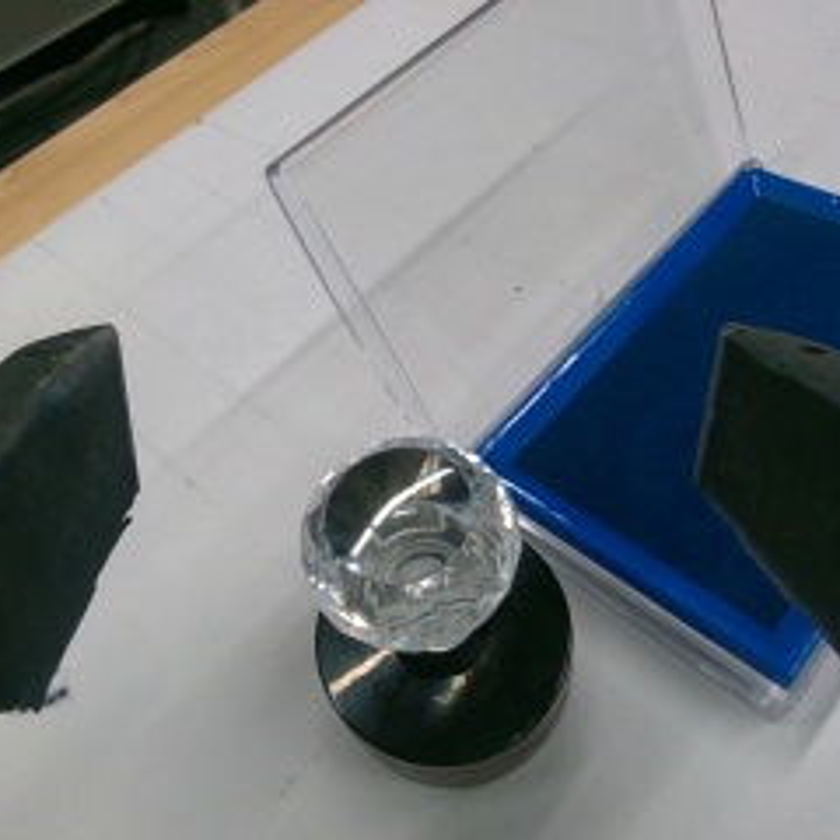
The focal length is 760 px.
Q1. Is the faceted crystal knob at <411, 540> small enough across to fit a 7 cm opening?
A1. yes

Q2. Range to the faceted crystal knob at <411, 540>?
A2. about 11.6 cm

